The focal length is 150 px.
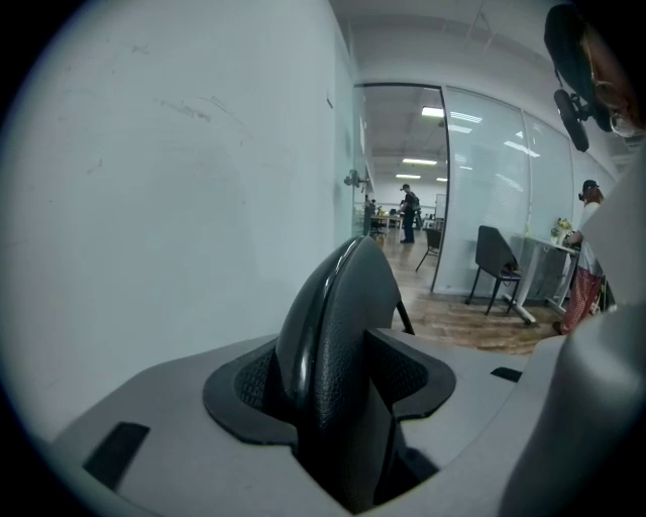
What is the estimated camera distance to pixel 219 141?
7.57 inches

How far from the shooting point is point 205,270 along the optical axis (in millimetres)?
213

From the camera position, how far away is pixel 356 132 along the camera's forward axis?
875 millimetres

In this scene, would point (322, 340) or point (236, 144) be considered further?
point (236, 144)

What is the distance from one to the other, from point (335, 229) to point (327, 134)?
0.524 metres

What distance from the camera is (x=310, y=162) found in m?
0.517

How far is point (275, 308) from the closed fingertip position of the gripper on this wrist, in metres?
0.350

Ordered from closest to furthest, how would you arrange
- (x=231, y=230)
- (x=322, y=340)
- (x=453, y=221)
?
(x=322, y=340), (x=231, y=230), (x=453, y=221)

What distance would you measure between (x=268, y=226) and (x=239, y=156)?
0.564 feet

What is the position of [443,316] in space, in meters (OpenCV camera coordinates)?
(1.061, 0.524, 1.113)

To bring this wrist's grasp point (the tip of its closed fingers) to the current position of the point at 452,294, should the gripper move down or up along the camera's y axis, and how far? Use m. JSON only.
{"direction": "down", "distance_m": 0.367}

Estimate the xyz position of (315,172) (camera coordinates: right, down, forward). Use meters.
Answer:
(-0.039, -0.349, 0.569)

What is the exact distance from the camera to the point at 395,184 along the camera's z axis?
183.23 inches

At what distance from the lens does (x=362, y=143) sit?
3.363 ft

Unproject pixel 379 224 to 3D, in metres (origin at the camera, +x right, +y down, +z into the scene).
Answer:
(1.787, -1.107, 4.816)

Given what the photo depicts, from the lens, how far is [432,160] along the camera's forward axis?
3.894 metres

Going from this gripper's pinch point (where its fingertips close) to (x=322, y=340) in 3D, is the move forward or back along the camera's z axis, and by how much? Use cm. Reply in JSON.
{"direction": "back", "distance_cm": 2.6}

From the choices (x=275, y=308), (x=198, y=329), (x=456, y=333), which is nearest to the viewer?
(x=198, y=329)

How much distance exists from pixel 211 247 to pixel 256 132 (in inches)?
10.38

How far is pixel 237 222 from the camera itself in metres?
0.269

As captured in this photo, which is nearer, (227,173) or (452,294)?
(227,173)

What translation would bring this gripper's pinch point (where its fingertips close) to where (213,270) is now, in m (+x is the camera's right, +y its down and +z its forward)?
(-0.200, -0.033, 0.118)

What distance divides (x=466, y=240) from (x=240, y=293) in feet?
6.394

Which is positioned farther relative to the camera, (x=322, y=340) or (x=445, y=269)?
(x=445, y=269)

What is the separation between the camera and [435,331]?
37.90 inches

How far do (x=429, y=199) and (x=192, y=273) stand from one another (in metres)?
6.048

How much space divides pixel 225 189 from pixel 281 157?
0.668 ft
